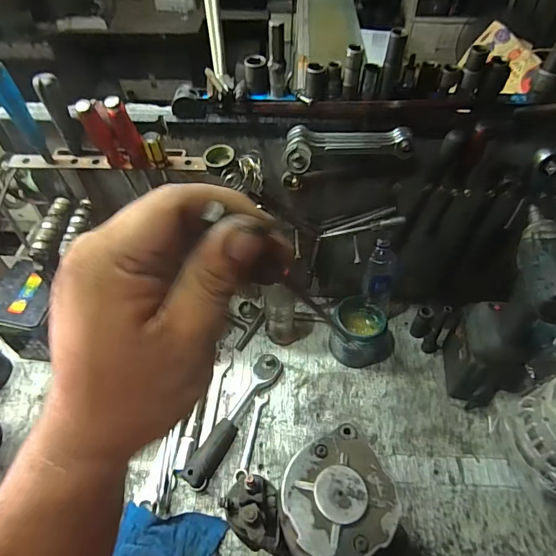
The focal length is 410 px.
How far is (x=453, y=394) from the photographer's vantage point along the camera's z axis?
0.685m

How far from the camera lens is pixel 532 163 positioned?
0.543 meters

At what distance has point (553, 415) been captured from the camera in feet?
1.716

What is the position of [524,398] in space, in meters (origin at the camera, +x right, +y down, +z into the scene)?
(0.348, 0.170, 0.573)

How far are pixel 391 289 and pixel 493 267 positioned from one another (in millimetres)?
173

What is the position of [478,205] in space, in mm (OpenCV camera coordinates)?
(299, -109, 607)

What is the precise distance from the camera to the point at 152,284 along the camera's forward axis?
6.58 inches

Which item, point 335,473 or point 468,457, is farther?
point 468,457

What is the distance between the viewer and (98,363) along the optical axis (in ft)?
0.524

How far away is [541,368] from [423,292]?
0.233 m

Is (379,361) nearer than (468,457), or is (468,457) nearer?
(468,457)

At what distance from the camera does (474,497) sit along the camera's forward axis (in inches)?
23.86

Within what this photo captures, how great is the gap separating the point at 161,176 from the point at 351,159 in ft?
0.873

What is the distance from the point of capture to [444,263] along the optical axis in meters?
0.723

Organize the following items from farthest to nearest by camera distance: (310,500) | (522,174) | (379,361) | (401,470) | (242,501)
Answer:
(379,361)
(401,470)
(522,174)
(242,501)
(310,500)

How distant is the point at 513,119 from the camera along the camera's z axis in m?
0.501

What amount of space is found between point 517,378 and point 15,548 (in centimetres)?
67.3

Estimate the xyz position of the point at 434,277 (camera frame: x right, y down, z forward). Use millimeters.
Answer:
(288, -1, 751)

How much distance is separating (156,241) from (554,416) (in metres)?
0.572

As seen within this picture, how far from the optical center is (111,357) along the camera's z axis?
0.526 ft

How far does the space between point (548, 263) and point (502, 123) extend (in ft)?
0.602

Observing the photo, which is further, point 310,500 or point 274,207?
point 274,207

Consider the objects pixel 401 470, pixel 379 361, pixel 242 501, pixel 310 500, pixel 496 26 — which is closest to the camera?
pixel 310 500
